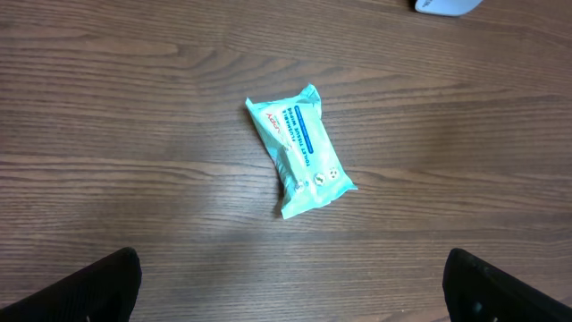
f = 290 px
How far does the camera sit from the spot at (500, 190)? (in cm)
37.9 cm
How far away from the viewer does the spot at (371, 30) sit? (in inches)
14.1 in
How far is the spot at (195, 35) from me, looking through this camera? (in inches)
12.0 in
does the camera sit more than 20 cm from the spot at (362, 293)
Yes
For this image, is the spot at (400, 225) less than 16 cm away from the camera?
No
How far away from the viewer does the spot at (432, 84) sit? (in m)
0.372 m
